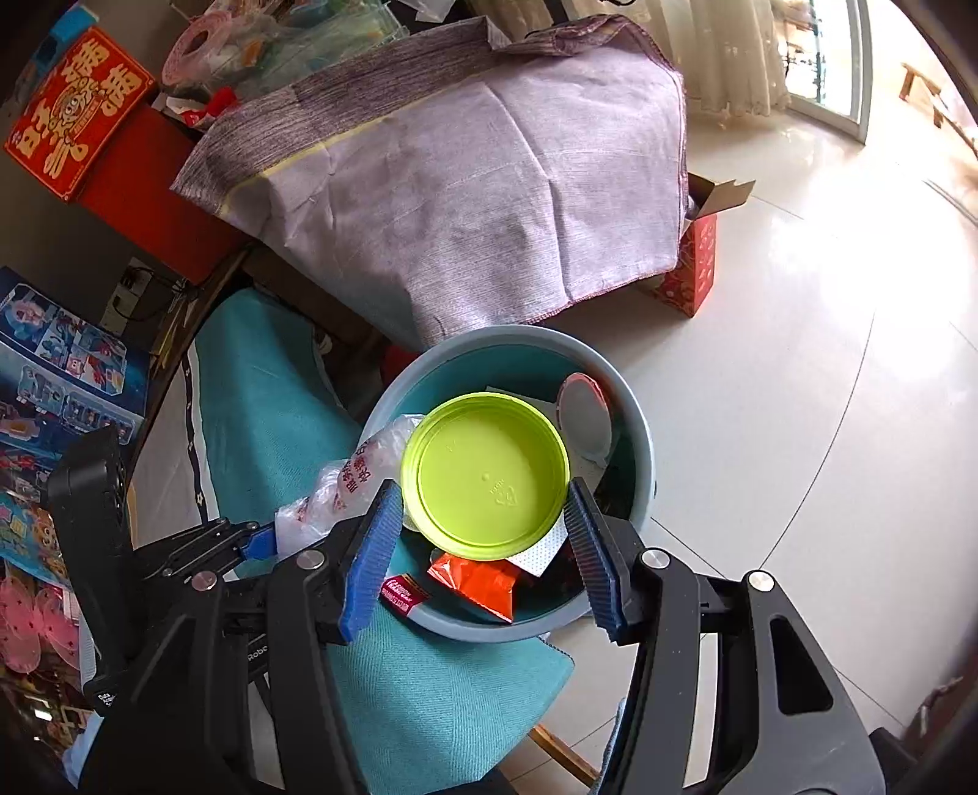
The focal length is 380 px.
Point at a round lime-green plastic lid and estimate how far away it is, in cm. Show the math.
Pixel: (483, 468)
Edges: (460, 556), (509, 395)
Apparent size = √((509 - 460)² + (556 - 395)²) = 168 px
True size ≈ 5.8 cm
Depth = focal length · true size / apparent size = 380 · 5.8 / 168 = 13.1 cm
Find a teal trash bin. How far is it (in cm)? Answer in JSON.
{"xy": [524, 360], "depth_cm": 30.5}
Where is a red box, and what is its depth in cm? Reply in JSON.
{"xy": [680, 288], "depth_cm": 60.1}
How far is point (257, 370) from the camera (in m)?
0.397
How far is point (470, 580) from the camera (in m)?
0.233
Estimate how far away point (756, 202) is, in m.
0.661
